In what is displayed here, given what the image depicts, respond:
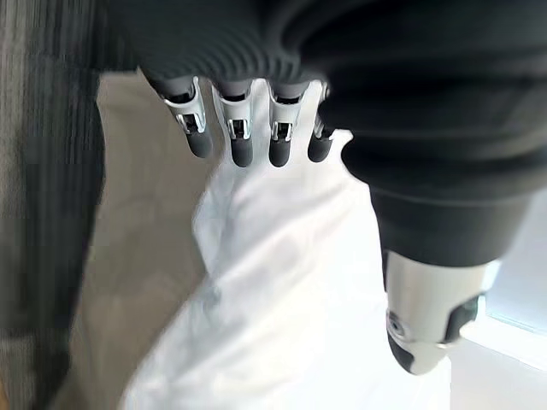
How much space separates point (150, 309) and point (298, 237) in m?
0.261

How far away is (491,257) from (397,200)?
0.025 meters

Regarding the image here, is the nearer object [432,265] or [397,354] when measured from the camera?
[432,265]

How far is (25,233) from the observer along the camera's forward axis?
522 mm

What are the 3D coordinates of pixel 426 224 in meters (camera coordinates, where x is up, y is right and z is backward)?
(-0.001, 0.034, -0.061)

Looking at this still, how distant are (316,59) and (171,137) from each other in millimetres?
314

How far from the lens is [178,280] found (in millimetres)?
349

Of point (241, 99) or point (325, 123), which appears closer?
point (325, 123)

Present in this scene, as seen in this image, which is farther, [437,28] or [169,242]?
[169,242]

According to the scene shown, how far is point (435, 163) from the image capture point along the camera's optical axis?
0.056 m

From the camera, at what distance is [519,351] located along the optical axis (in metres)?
1.207

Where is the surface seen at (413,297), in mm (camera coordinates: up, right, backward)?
(-22, 37, -74)

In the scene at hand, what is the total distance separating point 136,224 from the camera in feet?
1.291

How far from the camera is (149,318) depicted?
1.244 ft

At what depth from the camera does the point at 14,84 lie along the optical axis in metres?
0.465

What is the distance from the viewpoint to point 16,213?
50.6cm

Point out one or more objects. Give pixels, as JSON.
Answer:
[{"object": "dark ribbed cover", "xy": [385, 103]}]

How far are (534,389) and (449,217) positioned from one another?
5.234ft
